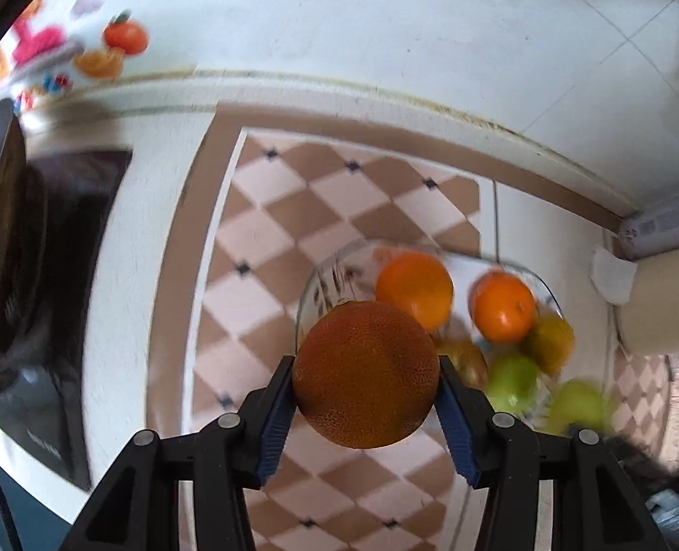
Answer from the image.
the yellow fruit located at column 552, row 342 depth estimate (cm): 21.9
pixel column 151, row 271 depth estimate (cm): 25.0
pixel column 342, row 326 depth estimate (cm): 9.3
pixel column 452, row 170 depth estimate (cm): 30.7
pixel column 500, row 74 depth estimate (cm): 20.6
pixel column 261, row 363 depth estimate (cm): 24.8
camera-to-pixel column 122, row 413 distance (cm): 22.0
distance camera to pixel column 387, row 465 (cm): 24.2
